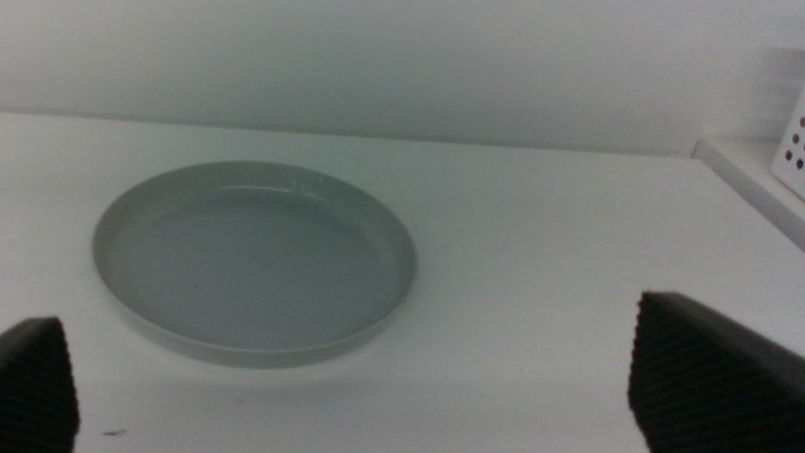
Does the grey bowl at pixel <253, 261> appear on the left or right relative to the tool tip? Left.
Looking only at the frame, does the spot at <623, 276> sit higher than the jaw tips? Yes.
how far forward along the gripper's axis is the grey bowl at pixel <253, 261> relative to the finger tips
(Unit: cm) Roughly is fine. 29 centimeters more.
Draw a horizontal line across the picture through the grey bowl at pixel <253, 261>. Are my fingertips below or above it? The fingertips appear below the grey bowl at pixel <253, 261> in the picture.
